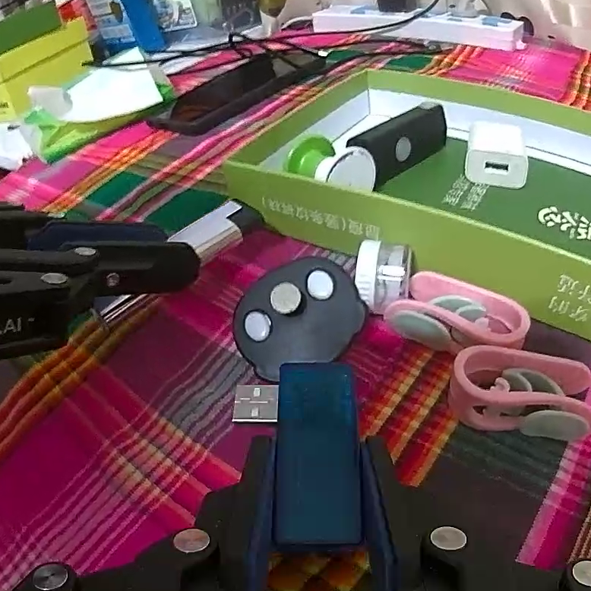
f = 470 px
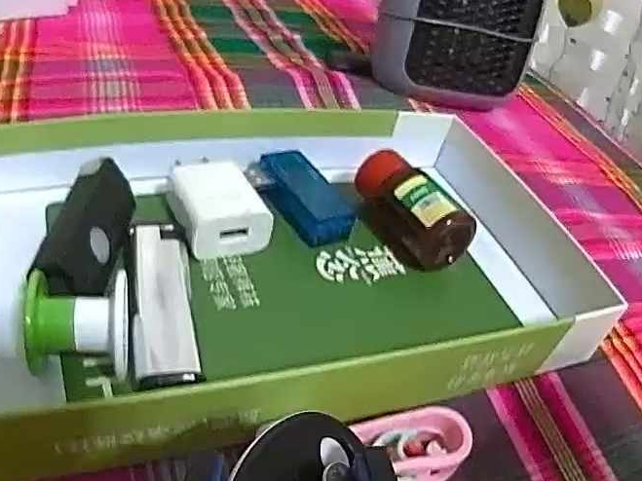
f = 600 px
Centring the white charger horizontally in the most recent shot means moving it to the right.
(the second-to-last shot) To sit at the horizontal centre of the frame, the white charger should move left.
